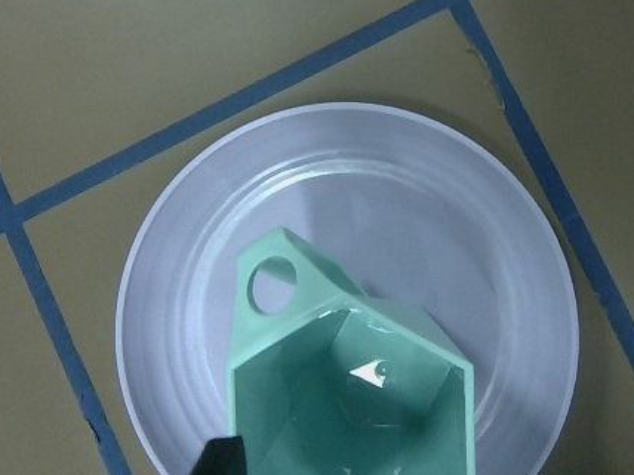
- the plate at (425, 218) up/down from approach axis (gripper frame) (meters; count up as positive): 0.03
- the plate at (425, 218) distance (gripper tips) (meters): 0.16
